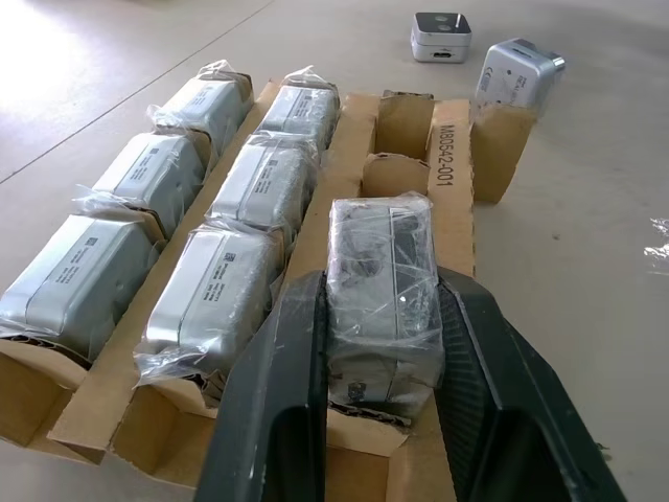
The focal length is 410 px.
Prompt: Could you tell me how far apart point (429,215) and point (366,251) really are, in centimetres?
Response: ~2.3 centimetres

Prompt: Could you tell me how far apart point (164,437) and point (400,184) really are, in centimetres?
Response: ~11.4 centimetres

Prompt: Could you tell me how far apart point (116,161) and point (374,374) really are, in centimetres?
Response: ~12.2 centimetres

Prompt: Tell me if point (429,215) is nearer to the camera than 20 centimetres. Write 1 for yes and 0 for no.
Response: 1

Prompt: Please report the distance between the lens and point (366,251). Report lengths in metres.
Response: Depth: 0.097 metres.

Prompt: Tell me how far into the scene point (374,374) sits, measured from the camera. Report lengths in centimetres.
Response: Around 8.4 centimetres.

